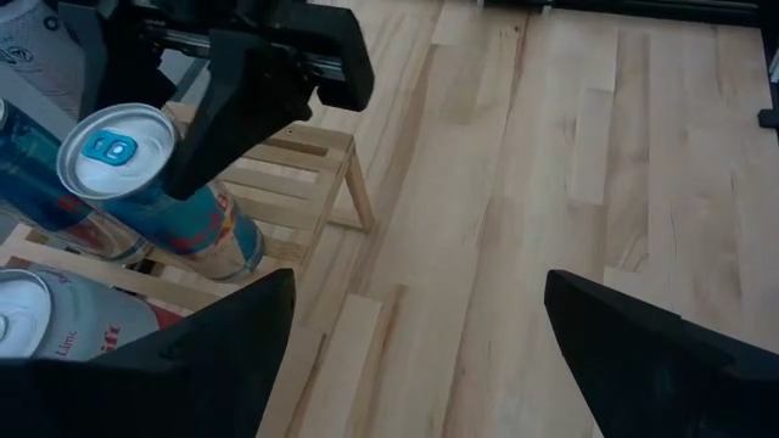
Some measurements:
**Question:** Trimming the image from the bottom edge upward, which of the can located at (119, 144) or the white canned beverage located at (68, 318) stays visible longer?
**Answer:** The can

**Question:** As a diptych made by cutting this image in two, which panel omits the white canned beverage located at (68, 318), left or right?
**Answer:** Right

